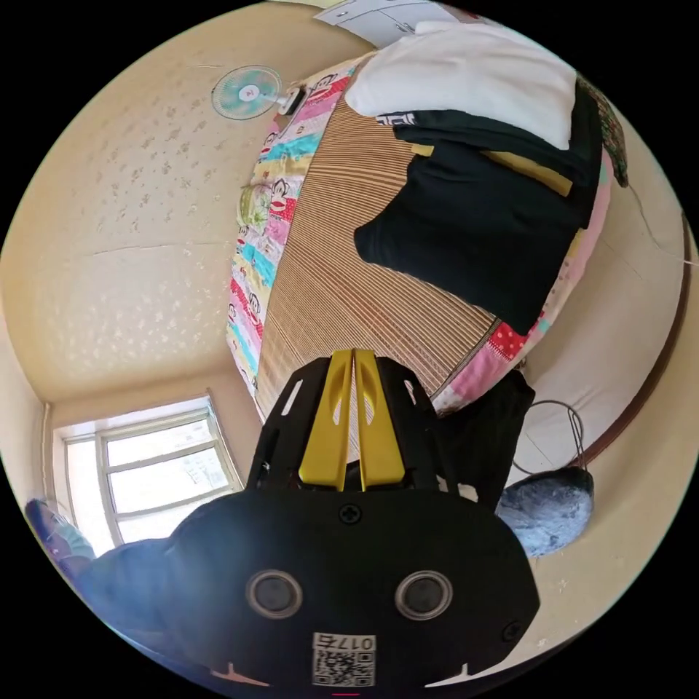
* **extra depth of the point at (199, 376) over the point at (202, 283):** 57.3 cm
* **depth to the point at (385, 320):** 61.7 cm
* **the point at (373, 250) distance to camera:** 46.9 cm
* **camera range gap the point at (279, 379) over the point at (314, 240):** 42.9 cm
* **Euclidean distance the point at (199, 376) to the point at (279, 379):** 171.9 cm
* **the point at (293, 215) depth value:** 89.0 cm
